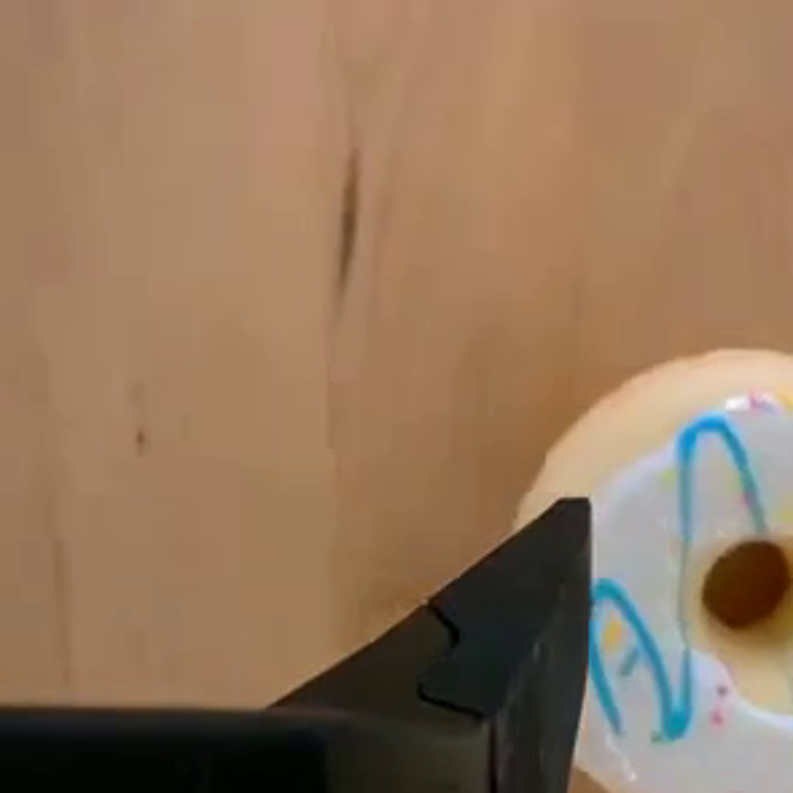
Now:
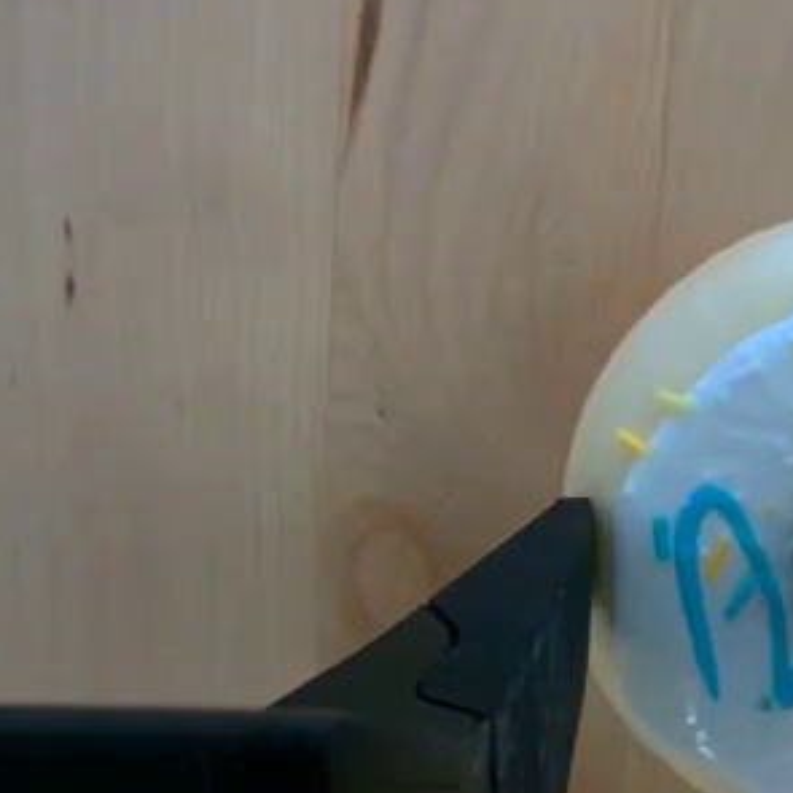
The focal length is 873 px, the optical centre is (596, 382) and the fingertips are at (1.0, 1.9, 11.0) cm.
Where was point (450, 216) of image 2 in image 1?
[417, 356]
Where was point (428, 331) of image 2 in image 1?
[406, 444]
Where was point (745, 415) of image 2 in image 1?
[626, 517]
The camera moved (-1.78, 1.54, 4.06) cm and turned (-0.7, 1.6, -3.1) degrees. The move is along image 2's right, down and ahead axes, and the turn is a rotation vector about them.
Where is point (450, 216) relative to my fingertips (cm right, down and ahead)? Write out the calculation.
In image 1: (417, 356)
Lens distortion: small
With the camera's turn undone = (417, 356) rotated by (0.7, -1.6, 3.1) degrees = (393, 335)
Shift in y = 335 - 216 = 119 px
Pixels from centre = 335 - 382 = -47 px
Depth = (focal length * move down - pixels from centre * move ahead) / shift = (873 * 1.54 - (-47) * 4.06) / 119 = (1344.42 - (-190.82)) / 119 = 1535.24 / 119 = 12.9 cm
Right of the camera = (x - centre x) * depth / focal length = (450 - 596) * 12.9 / 873 = -2.2 cm
Down from the camera = (y - centre y) * depth / focal length = (216 - 382) * 12.9 / 873 = -2.5 cm
From the fingertips = (right, down, depth) - fingertips = (-2.2, -2.5, 12.9) - (1.0, 1.9, 11.0) = (-3.2, -4.4, 1.9) cm
Would closing now pinch that exact spot? no
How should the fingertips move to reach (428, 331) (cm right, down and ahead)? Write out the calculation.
In image 1: (406, 444)
Lens distortion: small
With the camera's turn undone = (406, 444) rotated by (0.7, -1.6, 3.1) degrees = (378, 423)
Shift in y = 423 - 331 = 92 px
Pixels from centre = 423 - 382 = 41 px
Depth = (focal length * move down - pixels from centre * move ahead) / shift = (873 * 1.54 - 41 * 4.06) / 92 = (1344.42 - 166.46) / 92 = 1177.96 / 92 = 12.8 cm
Right of the camera = (x - centre x) * depth / focal length = (428 - 596) * 12.8 / 873 = -2.5 cm
Down from the camera = (y - centre y) * depth / focal length = (331 - 382) * 12.8 / 873 = -0.7 cm
From the fingertips = (right, down, depth) - fingertips = (-2.5, -0.7, 12.8) - (1.0, 1.9, 11.0) = (-3.5, -2.6, 1.8) cm
Would closing now pinch that exact spot? no
